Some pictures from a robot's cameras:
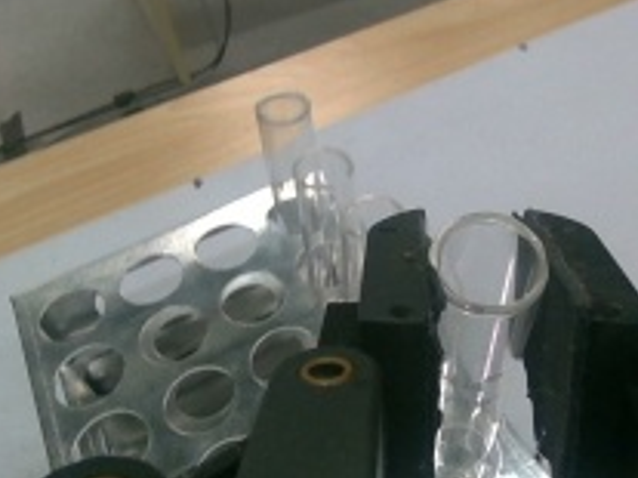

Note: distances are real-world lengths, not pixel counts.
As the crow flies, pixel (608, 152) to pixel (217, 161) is 0.209 m.
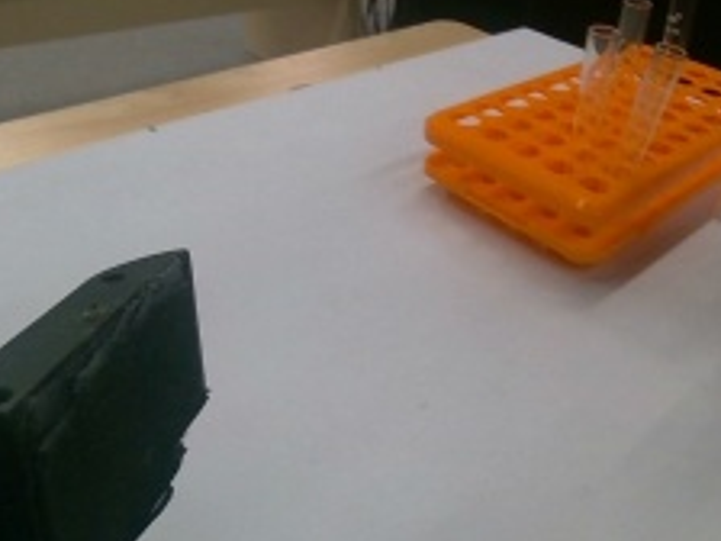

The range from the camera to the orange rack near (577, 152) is 0.372 m.
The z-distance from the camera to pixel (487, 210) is 0.384 m.
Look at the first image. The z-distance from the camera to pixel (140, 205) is 0.339 m.
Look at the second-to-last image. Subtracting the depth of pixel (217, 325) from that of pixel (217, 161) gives 0.197 m.
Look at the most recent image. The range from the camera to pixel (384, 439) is 0.273 m.
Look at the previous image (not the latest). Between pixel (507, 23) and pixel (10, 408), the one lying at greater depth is pixel (507, 23).
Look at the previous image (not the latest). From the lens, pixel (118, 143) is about 0.410 m away.
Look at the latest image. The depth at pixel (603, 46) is 0.328 m.
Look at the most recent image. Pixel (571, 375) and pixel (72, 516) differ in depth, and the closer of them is pixel (72, 516).
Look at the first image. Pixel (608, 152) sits 0.312 m from the camera.
